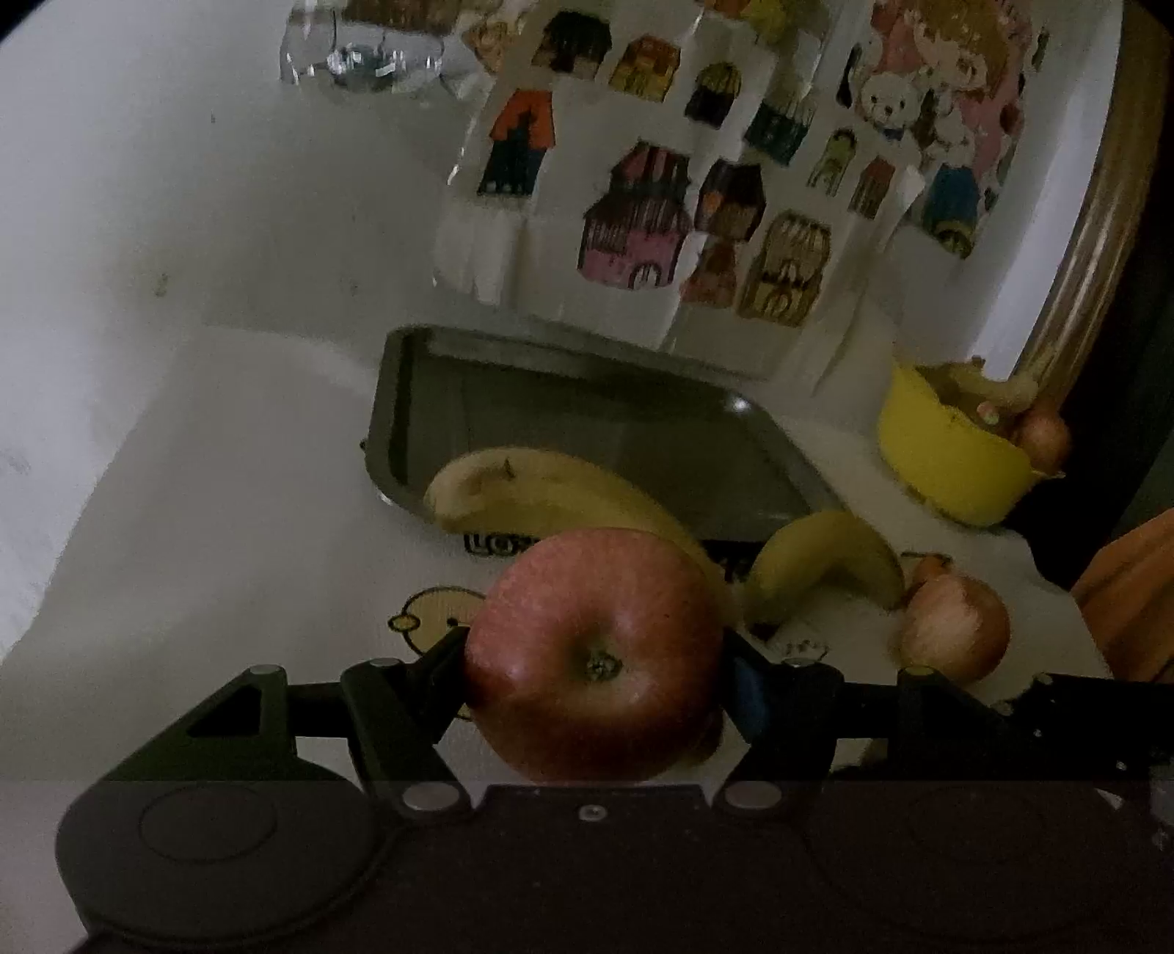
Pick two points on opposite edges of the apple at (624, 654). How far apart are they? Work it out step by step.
Real size ~ 6.2 cm
Edge pixels: (464, 654), (720, 654)
Size in the image = 720 - 464 = 256 px
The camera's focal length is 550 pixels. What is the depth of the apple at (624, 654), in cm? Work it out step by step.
Distance = focal length * real size / size in the image = 550 * 6.2 / 256 = 13.3 cm
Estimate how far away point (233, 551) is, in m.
0.184
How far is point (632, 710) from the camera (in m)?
0.118
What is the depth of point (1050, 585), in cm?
42.6
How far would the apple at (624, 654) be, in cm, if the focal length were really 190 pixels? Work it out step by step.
Distance = focal length * real size / size in the image = 190 * 6.2 / 256 = 4.6 cm
